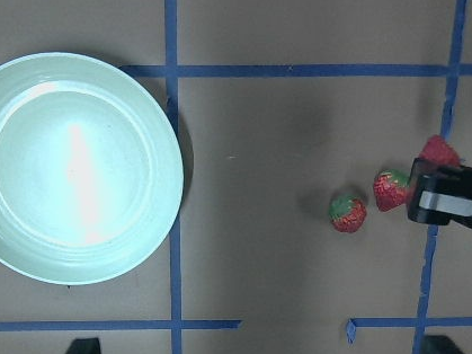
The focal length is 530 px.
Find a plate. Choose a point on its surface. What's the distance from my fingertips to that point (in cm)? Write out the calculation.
Where the fingertips would meet: pixel (258, 349), depth: about 15.9 cm
Plate: pixel (65, 178), depth: about 46.2 cm
Ahead = object depth - fingertip depth = 46.2 - 15.9 = 30.3 cm
Right of the fingertips: about -14.8 cm
Down from the fingertips: about -7.6 cm
Total distance = sqrt(ahead^2 + right^2 + down^2) = sqrt(30.3^2 + (-14.8)^2 + (-7.6)^2) = 34.6 cm
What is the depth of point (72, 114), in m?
0.446
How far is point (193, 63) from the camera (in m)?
0.441
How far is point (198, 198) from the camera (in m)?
0.475
